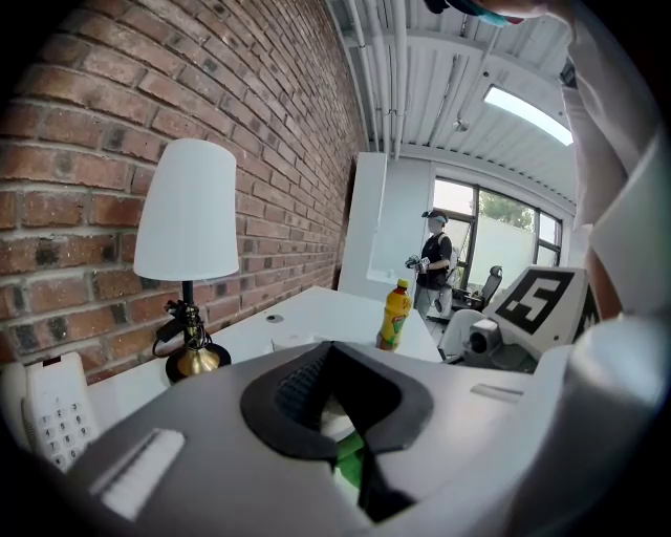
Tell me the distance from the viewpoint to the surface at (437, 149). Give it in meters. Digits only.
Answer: 2.191
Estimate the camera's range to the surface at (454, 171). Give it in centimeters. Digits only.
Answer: 230.1
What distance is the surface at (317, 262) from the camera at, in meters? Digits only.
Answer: 1.027
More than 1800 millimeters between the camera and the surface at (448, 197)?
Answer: Yes
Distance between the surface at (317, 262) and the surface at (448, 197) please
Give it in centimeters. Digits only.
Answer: 319.8
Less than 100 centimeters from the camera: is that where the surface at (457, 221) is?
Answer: No
